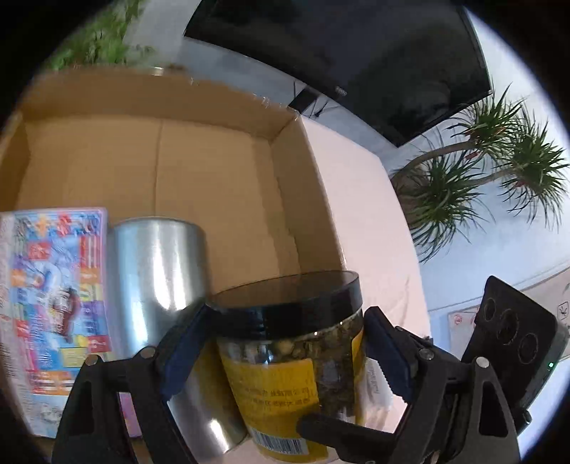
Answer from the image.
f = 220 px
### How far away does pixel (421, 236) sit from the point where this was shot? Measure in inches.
42.1 in

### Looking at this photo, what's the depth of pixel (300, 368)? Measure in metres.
0.082 m

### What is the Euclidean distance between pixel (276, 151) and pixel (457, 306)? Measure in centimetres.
153.3 cm

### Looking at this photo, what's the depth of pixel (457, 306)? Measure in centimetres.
110.9 cm

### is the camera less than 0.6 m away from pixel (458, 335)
no

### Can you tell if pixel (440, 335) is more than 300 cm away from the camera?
no

